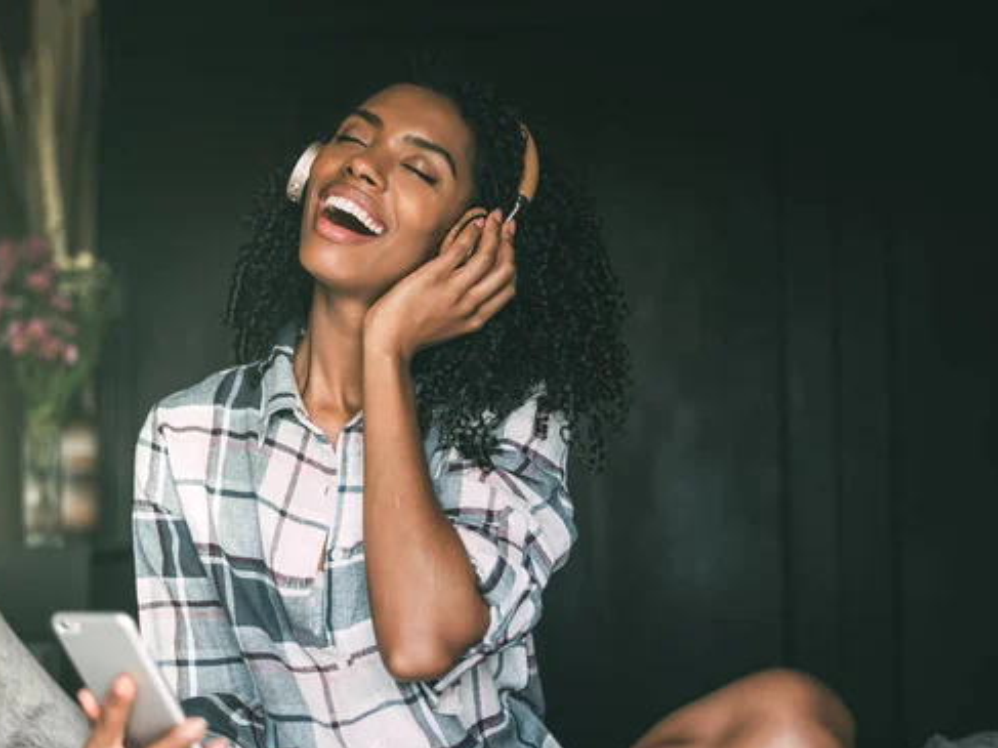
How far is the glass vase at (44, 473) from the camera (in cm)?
351.0
